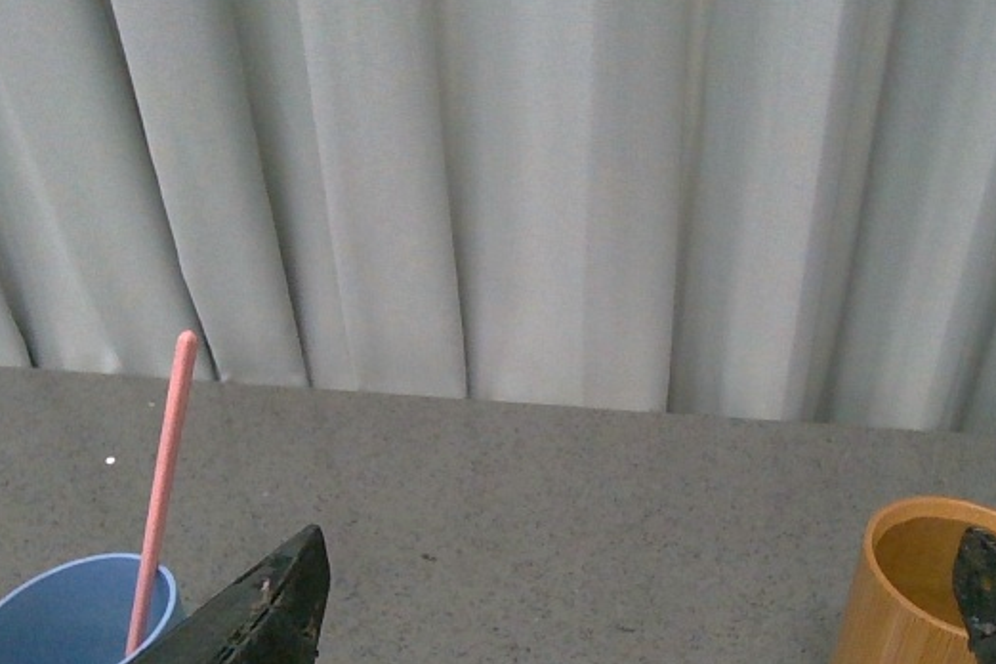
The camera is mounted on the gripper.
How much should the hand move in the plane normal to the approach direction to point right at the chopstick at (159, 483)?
left by 186mm and down by 138mm
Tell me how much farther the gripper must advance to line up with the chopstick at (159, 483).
187mm
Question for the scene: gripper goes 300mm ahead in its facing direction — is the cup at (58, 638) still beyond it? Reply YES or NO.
NO
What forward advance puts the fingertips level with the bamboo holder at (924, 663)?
120mm
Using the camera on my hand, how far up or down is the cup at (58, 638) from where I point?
down by 208mm
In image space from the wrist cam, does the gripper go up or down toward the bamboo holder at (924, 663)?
down
